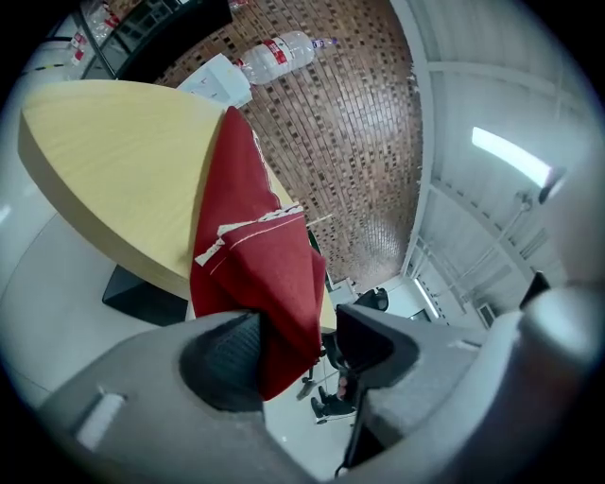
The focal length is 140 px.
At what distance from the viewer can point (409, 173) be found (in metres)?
1.581

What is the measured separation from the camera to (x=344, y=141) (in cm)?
118.9

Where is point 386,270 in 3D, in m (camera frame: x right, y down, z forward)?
(2.401, 0.942, 3.713)

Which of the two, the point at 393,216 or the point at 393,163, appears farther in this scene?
the point at 393,216

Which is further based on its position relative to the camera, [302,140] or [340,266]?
[340,266]

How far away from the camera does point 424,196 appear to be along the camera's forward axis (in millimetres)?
1949

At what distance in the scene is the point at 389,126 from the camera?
1.118m

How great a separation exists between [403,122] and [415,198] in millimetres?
1307

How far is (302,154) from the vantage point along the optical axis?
121.0 centimetres

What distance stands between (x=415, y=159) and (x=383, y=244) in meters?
1.682

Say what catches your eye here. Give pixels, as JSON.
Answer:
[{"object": "cloth", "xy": [265, 274]}]

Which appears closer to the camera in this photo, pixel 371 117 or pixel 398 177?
pixel 371 117

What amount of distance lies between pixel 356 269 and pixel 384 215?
1543 millimetres

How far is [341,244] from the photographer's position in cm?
230.3

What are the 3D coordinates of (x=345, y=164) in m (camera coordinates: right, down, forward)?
(0.450, -0.767, 1.368)

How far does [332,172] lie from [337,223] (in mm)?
746

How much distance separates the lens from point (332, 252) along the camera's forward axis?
2408 mm

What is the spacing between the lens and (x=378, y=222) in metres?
2.141
